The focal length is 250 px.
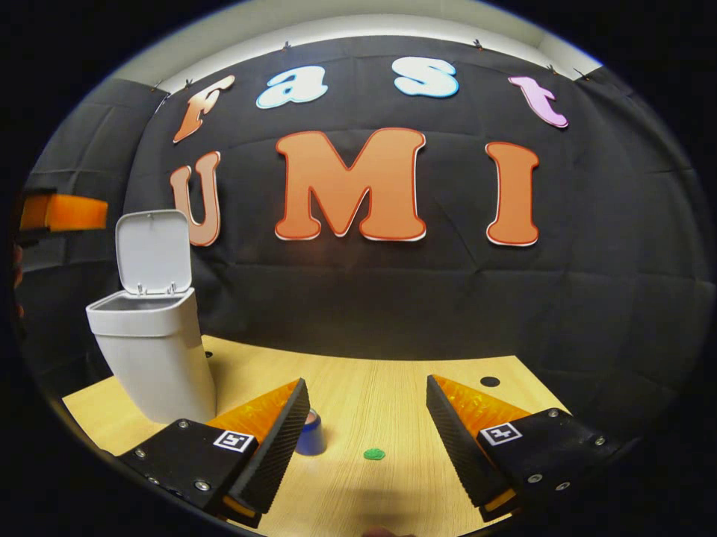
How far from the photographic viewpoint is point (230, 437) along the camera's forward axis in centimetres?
6.0

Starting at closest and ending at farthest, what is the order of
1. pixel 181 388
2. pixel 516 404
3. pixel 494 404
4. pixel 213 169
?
pixel 494 404 < pixel 181 388 < pixel 516 404 < pixel 213 169

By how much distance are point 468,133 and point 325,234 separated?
1.526ft

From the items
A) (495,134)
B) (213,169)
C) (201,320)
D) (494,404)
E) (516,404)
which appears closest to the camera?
(494,404)

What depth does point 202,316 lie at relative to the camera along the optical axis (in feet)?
2.199

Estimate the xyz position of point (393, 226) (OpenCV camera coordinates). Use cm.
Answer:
(7.9, -10.6, 51.8)

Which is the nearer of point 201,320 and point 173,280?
point 173,280

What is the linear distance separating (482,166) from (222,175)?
0.693 metres

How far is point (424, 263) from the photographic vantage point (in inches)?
21.02

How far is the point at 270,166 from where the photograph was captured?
0.536 metres

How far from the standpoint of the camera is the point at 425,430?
336 mm

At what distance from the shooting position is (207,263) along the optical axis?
0.618 metres

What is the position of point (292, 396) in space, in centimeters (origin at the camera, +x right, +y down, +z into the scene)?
(-3.7, 8.2, 11.3)

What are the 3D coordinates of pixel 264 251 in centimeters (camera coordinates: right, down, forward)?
(-24.4, -5.1, 58.2)

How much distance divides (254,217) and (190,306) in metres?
0.319

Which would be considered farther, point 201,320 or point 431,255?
point 201,320

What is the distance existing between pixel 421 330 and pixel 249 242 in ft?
1.712

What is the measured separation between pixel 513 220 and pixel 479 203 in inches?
4.02

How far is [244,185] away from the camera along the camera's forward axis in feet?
1.825

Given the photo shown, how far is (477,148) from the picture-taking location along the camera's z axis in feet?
1.512

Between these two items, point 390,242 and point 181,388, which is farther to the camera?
point 390,242

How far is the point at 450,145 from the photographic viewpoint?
1.539ft

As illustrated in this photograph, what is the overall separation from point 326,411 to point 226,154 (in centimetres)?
79.3
